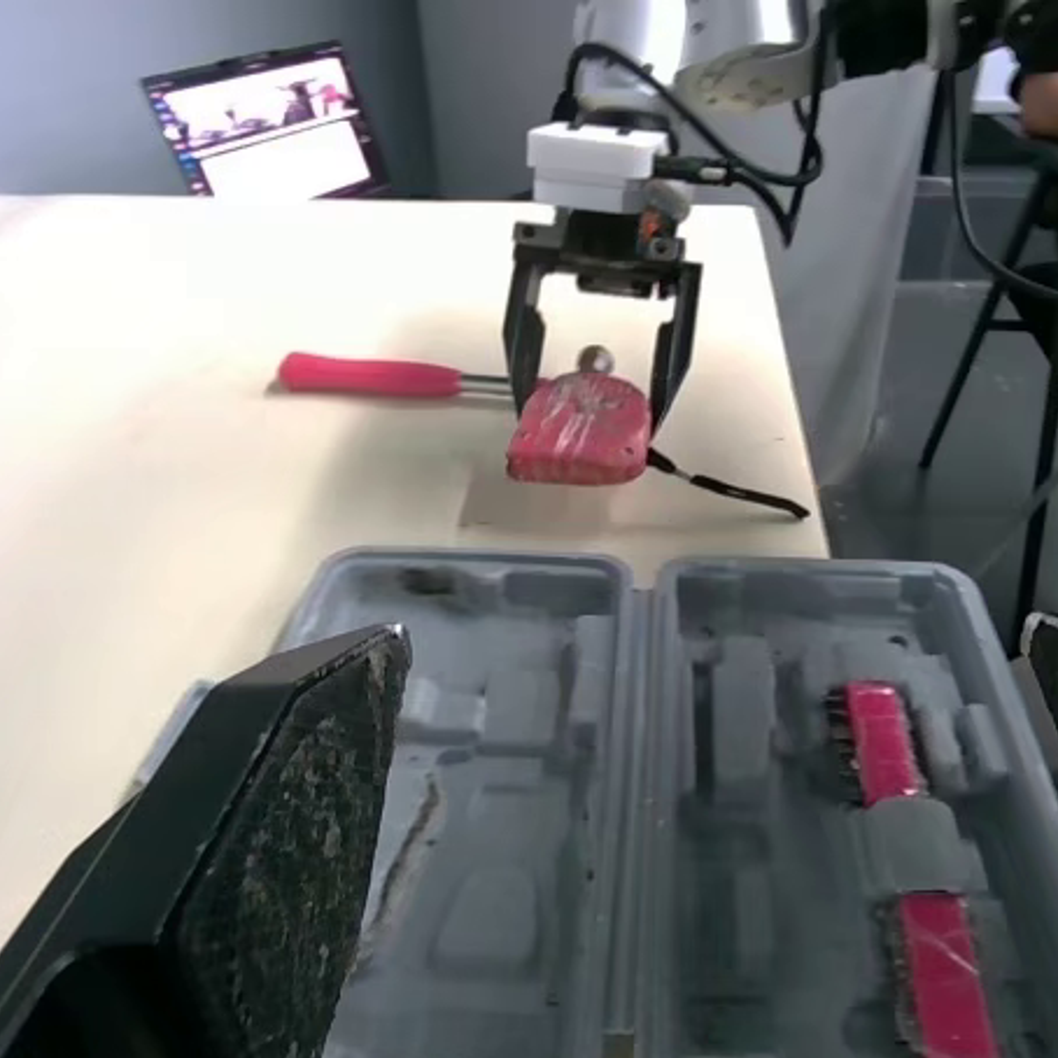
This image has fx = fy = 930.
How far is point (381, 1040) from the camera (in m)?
0.22
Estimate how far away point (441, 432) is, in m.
0.45
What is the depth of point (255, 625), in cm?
33.7
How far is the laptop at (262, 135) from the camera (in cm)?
106.9
